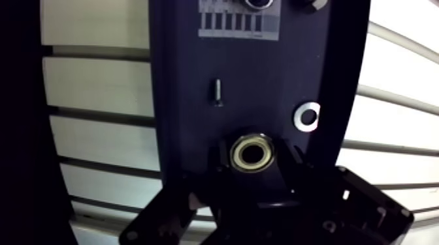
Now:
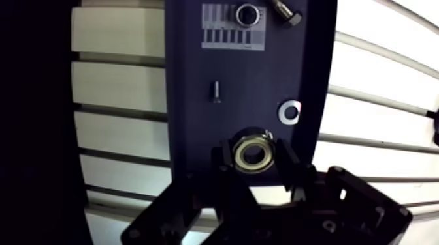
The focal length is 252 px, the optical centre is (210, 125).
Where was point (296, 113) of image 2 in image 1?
[315, 118]
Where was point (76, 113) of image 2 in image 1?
[52, 117]
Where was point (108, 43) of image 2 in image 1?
[83, 34]
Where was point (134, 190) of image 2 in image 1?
[123, 203]
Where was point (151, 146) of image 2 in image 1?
[139, 155]
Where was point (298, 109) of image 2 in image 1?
[317, 113]
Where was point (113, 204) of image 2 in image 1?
[102, 216]
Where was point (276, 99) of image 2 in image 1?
[291, 101]
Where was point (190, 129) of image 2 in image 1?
[185, 137]
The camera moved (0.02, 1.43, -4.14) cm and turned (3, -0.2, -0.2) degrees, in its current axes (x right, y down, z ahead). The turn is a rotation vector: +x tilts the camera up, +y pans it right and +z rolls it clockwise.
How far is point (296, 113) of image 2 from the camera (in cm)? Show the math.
Match in image 1: (315, 118)
Lens distortion: too large to triangulate
Depth by eye ≈ 21.4 cm
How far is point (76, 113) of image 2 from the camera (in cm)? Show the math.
Match in image 1: (52, 117)
Lens distortion: too large to triangulate
Depth by eye ≈ 22.1 cm
